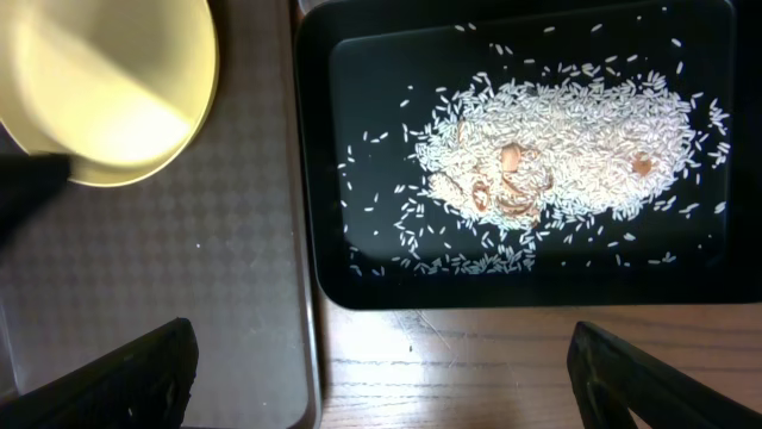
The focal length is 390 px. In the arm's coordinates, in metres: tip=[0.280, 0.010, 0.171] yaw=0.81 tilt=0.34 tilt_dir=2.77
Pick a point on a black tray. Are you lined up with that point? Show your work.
Black tray: at (376, 45)
Going straight down, the gripper lands at: (412, 233)
Error right in the image ≈ -0.026 m
Error up in the image ≈ 0.127 m
Image right, in the arm's axes = (cos(yaw), sin(yaw)) = (cos(0.81), sin(0.81)) = (0.689, 0.724)
Image up, in the arm's axes = (-sin(yaw), cos(yaw)) = (-0.724, 0.689)
Move = error right × image right + error up × image up = -0.026 × (0.689, 0.724) + 0.127 × (-0.724, 0.689) = (-0.110, 0.069) m
Goal = tip + move = (0.280, 0.010) + (-0.110, 0.069) = (0.170, 0.079) m
Distance to move = √((-0.110)² + 0.069²) = 0.130 m
Lined up (within 0.02 m)? 0.130 ≥ 0.02, so no
